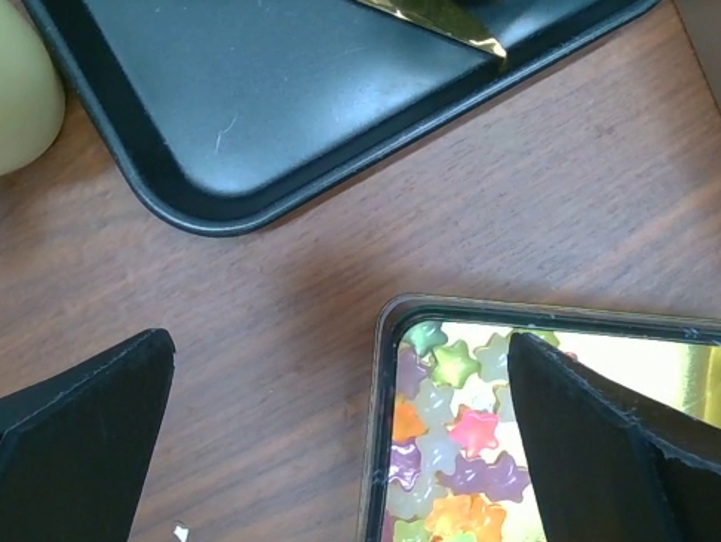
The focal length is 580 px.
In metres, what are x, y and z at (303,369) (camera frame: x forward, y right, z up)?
(0.249, -0.024, -0.042)

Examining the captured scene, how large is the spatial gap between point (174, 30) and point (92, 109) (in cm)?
4.9

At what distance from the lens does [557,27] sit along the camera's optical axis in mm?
232

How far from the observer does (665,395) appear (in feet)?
0.823

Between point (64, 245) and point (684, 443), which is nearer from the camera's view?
point (684, 443)

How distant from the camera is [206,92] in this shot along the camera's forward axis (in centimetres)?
23.6

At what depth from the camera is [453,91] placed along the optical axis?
0.764 ft

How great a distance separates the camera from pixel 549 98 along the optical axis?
241mm

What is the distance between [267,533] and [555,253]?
17.4 centimetres

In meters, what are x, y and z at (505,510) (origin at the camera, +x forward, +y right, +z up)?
(0.251, 0.062, -0.103)

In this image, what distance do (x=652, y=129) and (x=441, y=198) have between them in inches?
3.78

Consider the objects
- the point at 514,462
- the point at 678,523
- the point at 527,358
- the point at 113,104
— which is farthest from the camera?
the point at 514,462

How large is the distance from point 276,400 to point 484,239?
0.112 metres

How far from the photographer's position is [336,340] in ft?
0.814

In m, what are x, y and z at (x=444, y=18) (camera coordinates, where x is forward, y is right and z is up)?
(0.233, 0.035, 0.104)

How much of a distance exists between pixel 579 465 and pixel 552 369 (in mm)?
21

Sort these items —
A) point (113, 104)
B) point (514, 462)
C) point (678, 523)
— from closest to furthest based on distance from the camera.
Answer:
point (678, 523)
point (113, 104)
point (514, 462)

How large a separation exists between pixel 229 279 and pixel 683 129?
8.07 inches

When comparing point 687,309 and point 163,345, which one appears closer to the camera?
point 163,345

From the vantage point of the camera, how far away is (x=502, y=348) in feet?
0.801

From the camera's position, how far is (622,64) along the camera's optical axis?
240 millimetres

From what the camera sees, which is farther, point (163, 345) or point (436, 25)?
point (436, 25)

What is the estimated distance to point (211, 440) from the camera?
251 millimetres
